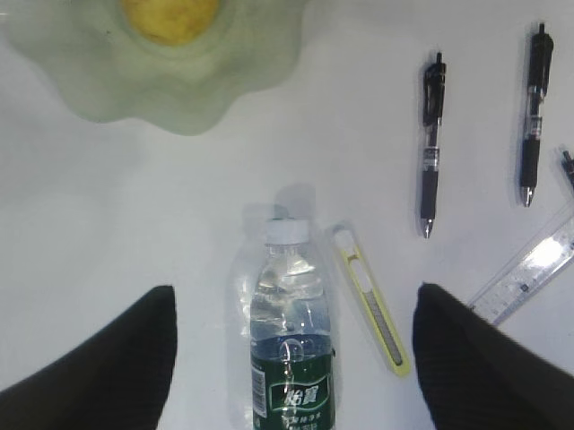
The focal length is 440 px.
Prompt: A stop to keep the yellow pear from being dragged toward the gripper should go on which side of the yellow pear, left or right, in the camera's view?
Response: Right

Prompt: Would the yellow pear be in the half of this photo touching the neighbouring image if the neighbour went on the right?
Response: No

